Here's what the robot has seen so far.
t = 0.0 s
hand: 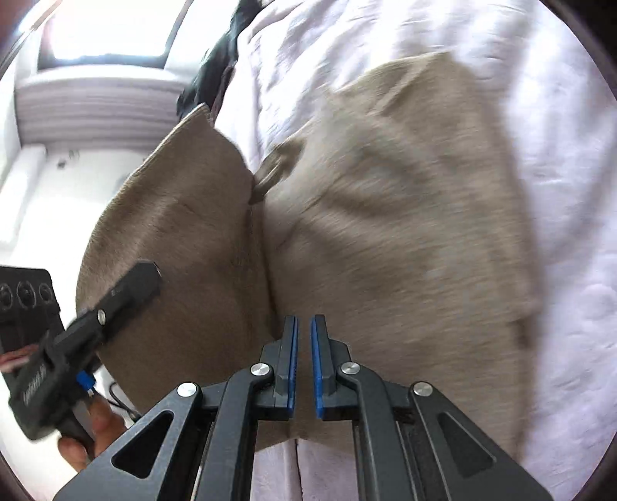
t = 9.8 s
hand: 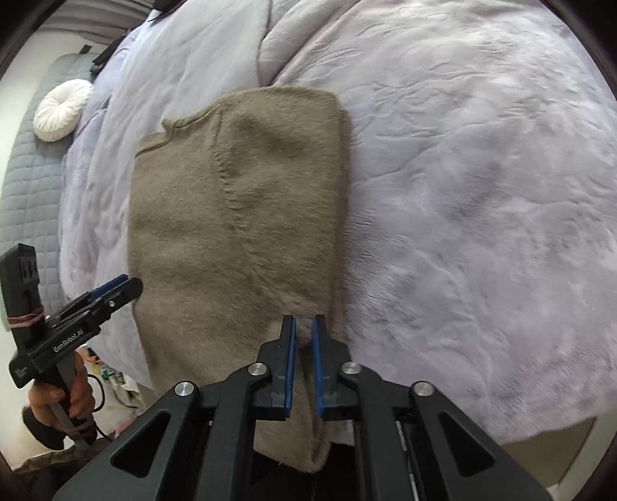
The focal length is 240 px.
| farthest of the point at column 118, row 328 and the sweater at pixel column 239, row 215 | The point at column 118, row 328. |
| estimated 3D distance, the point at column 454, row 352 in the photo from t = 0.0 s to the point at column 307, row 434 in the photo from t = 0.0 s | 13.3 centimeters. |
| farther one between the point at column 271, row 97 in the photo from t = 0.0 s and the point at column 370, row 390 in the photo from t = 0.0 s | The point at column 271, row 97 in the photo from t = 0.0 s. |
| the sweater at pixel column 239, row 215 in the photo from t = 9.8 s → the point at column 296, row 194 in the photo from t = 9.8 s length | 3.5 centimeters. |
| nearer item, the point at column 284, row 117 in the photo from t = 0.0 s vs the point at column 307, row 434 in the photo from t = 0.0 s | The point at column 307, row 434 in the photo from t = 0.0 s. |
